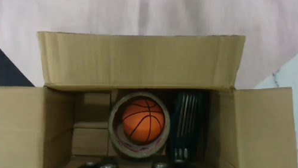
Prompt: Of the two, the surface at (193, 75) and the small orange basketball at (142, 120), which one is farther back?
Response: small orange basketball at (142, 120)

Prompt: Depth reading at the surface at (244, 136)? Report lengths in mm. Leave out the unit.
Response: 294

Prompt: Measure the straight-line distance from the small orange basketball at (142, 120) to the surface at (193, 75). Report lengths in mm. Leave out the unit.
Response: 114

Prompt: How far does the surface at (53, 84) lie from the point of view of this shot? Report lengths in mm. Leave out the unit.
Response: 280

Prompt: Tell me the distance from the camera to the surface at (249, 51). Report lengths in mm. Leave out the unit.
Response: 442

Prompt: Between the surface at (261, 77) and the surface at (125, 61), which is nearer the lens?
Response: surface at (125, 61)

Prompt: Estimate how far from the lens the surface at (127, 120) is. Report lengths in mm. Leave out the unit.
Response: 372

